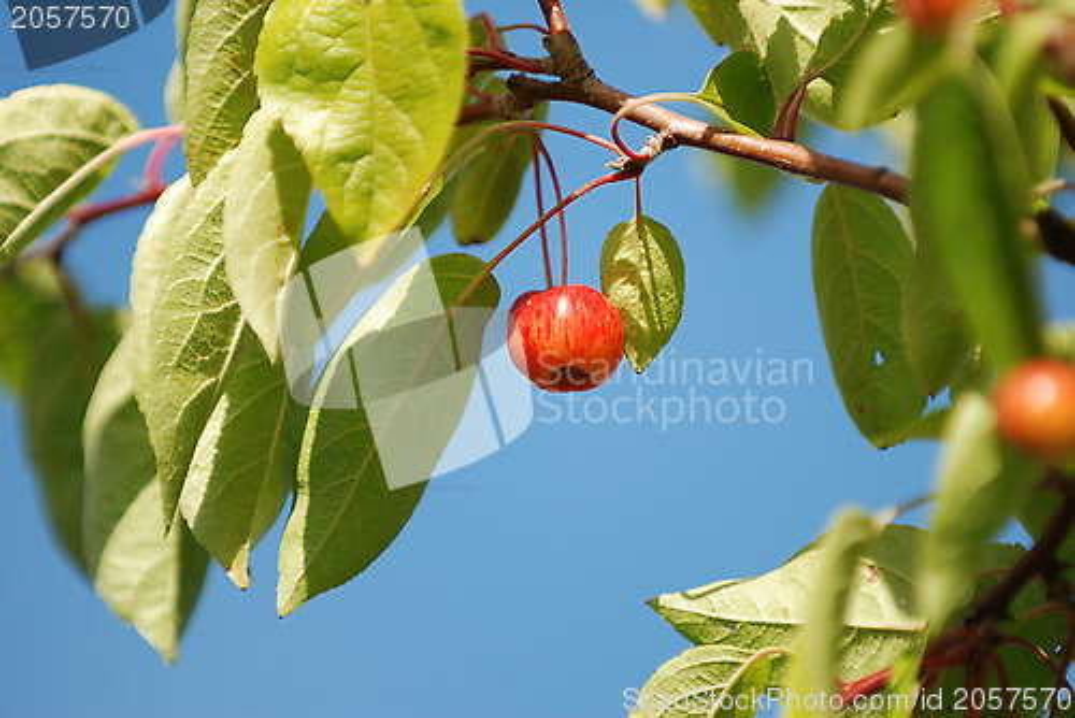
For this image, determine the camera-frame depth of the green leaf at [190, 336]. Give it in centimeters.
31.8
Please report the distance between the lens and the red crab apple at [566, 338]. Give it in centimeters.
33.7
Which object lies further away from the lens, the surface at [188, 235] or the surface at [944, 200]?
surface at [188, 235]
